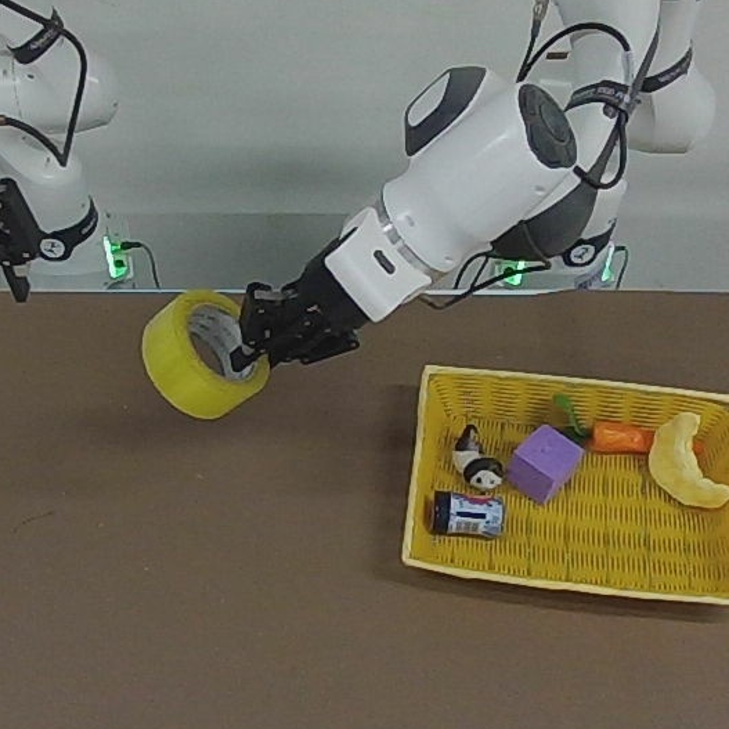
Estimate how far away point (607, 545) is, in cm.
99.3
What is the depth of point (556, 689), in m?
0.900
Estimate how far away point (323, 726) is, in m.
0.874
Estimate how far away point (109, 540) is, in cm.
99.8
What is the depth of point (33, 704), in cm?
88.2
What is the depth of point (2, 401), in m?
1.121
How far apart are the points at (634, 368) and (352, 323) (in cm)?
60.5
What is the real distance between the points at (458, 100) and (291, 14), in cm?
105.2
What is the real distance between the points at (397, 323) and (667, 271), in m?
1.163
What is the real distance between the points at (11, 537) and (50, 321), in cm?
35.6
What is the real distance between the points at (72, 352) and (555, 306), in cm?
69.3
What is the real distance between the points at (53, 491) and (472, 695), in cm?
54.5
